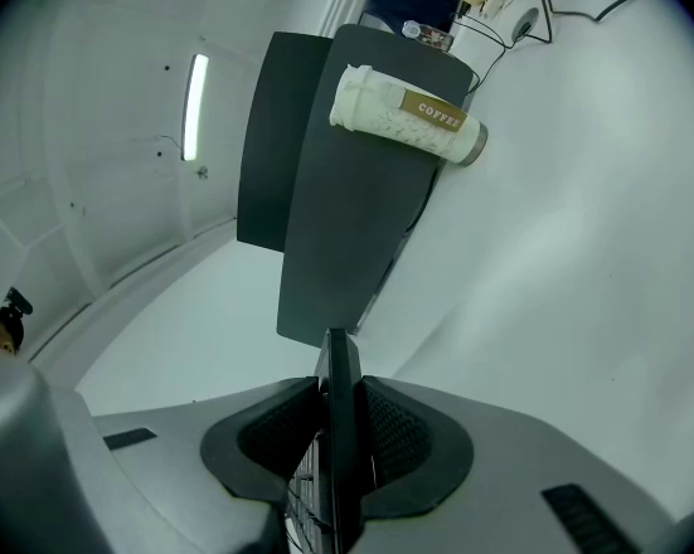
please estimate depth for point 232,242 Around 102 inches
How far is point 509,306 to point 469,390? Around 3 inches
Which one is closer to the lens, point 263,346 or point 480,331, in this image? Point 480,331
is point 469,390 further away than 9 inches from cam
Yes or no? No
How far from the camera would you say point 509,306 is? Around 5 inches
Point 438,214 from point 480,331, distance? Around 8 inches
